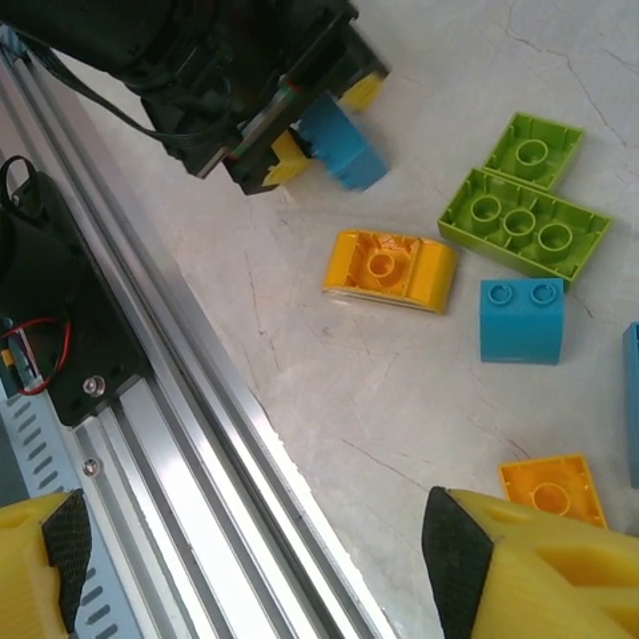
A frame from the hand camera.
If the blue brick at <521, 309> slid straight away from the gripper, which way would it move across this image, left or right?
Right.
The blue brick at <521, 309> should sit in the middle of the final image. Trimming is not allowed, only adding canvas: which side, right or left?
Right.
